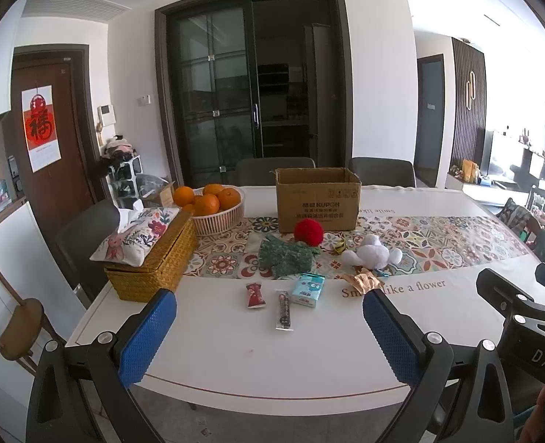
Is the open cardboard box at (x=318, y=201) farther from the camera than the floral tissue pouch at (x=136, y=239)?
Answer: yep
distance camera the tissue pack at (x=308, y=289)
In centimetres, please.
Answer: 42.4
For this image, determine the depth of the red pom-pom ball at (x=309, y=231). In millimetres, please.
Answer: 549
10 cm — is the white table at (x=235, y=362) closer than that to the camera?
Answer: nope
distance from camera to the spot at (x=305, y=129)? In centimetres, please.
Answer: 188.0
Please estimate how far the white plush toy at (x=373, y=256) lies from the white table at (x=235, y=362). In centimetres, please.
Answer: 36.2
